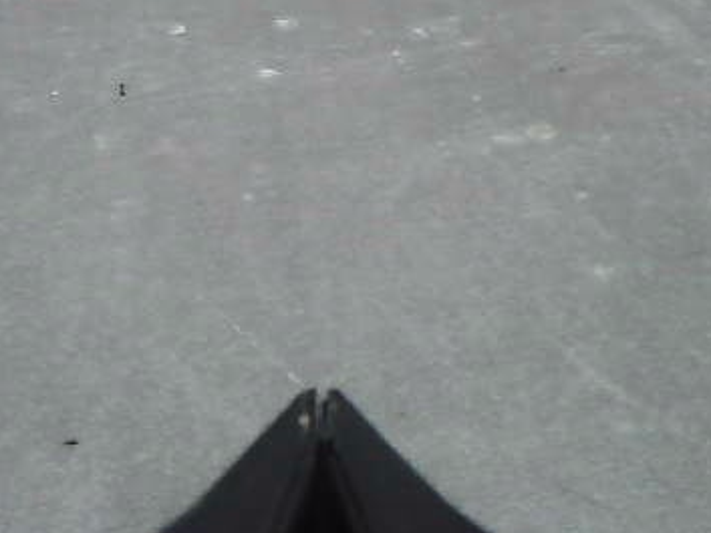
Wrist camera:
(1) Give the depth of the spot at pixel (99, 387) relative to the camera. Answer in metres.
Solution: about 0.289 metres
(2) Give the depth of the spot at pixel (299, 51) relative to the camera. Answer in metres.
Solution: about 0.501 metres
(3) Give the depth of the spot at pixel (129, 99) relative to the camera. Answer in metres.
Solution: about 0.450 metres
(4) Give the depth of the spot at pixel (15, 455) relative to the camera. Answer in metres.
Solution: about 0.266 metres
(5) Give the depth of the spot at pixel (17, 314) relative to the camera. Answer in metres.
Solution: about 0.316 metres
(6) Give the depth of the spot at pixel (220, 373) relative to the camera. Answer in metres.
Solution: about 0.296 metres
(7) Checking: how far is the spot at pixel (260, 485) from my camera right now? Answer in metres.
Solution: about 0.100 metres
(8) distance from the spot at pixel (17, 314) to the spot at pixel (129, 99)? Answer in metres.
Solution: about 0.167 metres
